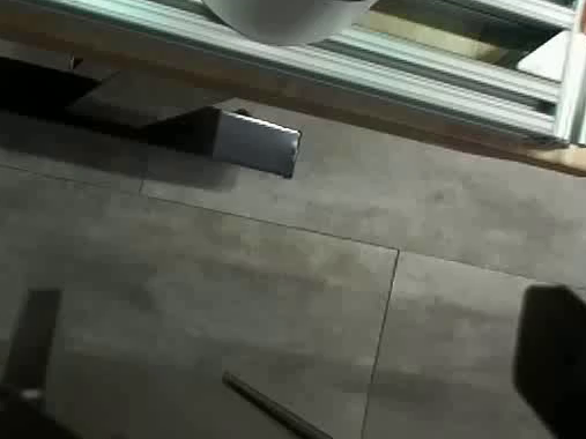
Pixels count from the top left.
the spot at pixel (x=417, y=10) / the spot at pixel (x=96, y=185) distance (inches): 30.5
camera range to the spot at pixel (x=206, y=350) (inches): 52.3
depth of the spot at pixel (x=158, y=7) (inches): 18.9
